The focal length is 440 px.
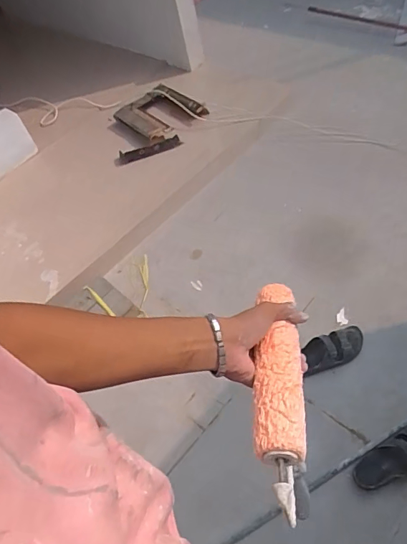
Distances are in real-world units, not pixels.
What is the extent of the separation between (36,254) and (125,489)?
1.641 m

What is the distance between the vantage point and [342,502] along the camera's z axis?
1.183m

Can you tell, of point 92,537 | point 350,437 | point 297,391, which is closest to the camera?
point 92,537

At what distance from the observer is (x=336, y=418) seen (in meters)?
1.322

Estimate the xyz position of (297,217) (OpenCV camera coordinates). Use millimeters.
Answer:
(419, -242, 1931)

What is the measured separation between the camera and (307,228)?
6.164 feet

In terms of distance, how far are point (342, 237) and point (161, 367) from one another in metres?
1.516

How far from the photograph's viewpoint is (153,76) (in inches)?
105.36

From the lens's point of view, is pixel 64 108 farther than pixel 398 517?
Yes

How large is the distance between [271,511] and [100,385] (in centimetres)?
99.3

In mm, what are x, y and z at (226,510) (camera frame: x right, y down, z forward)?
(67, 684, 1241)

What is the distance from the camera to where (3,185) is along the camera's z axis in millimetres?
2110

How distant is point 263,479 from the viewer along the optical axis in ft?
4.174

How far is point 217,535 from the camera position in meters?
1.198

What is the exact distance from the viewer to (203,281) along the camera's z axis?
68.39 inches

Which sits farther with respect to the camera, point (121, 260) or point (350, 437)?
point (121, 260)

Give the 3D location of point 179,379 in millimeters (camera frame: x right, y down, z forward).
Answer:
(-80, 363, 1476)

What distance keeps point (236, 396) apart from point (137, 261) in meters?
0.712

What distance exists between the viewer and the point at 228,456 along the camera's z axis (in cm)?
133.6

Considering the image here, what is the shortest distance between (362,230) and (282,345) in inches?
57.62

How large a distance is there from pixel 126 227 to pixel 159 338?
1584 millimetres

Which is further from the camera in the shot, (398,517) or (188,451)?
(188,451)

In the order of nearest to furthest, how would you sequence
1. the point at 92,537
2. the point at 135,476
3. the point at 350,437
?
the point at 92,537 < the point at 135,476 < the point at 350,437
